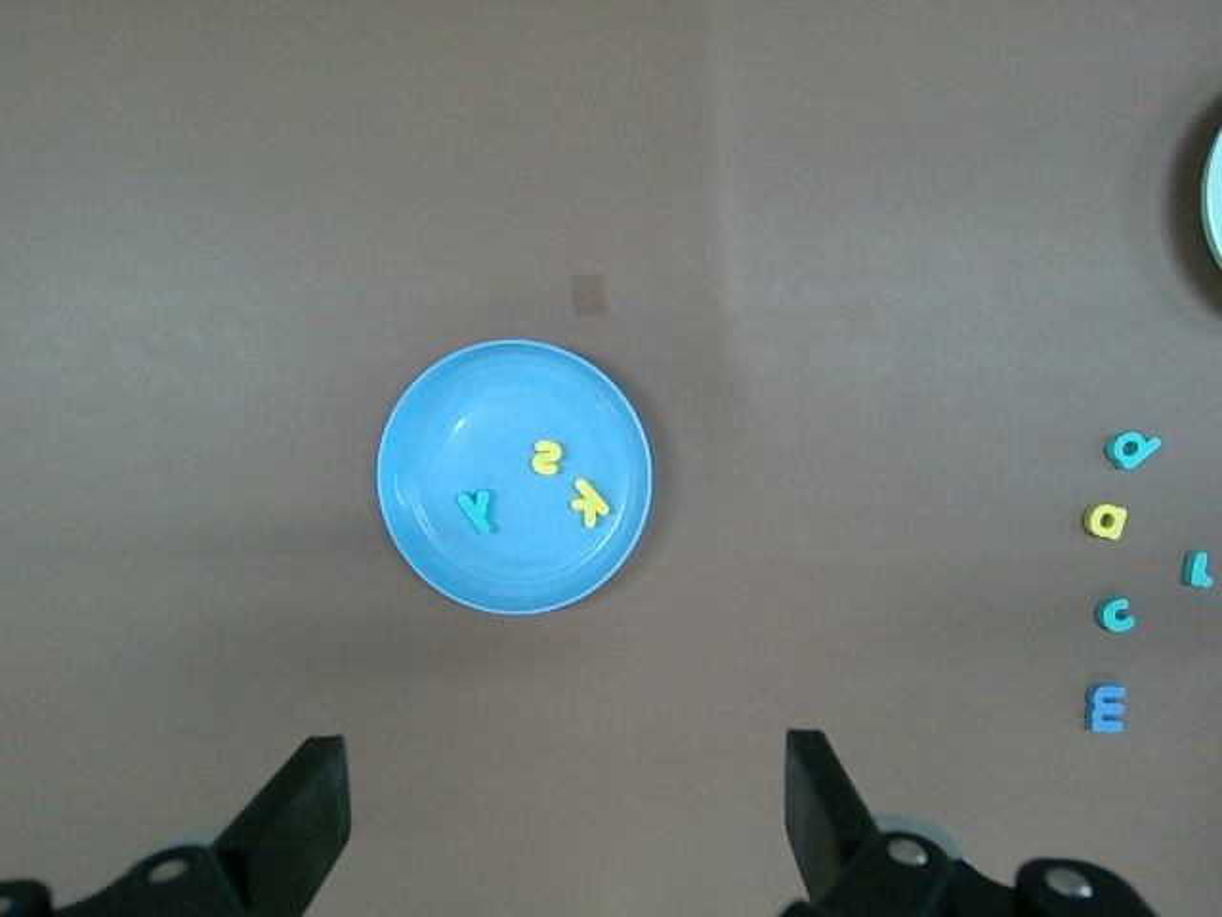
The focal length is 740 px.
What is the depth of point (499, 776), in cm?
57.7
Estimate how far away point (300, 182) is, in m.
0.539
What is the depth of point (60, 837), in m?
0.590
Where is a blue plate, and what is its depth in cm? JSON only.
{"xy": [512, 476], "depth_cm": 55.0}
